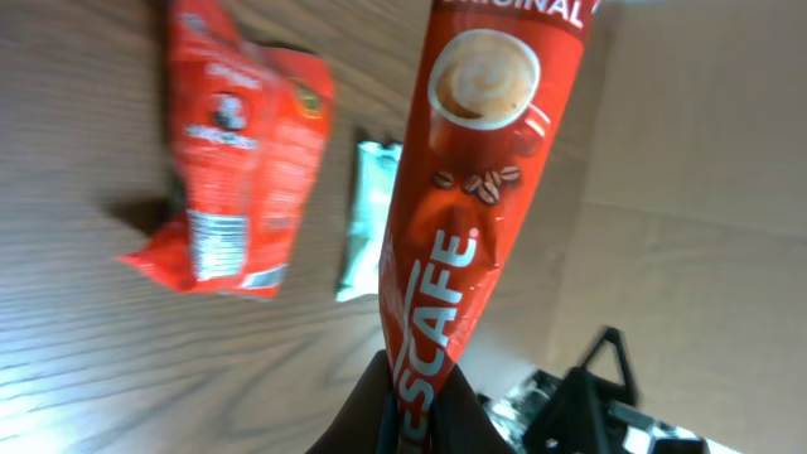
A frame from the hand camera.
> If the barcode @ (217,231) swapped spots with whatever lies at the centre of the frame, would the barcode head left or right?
right
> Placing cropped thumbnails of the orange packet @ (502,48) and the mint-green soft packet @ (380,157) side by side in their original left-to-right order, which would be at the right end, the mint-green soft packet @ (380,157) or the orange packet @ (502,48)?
the orange packet
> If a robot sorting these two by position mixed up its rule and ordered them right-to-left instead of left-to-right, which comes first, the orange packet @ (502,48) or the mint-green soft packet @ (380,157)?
the orange packet
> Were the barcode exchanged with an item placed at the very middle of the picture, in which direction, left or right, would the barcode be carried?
right
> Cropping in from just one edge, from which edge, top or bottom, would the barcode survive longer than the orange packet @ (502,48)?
top
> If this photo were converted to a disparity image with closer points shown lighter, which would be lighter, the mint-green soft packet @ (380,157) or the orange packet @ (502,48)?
the orange packet
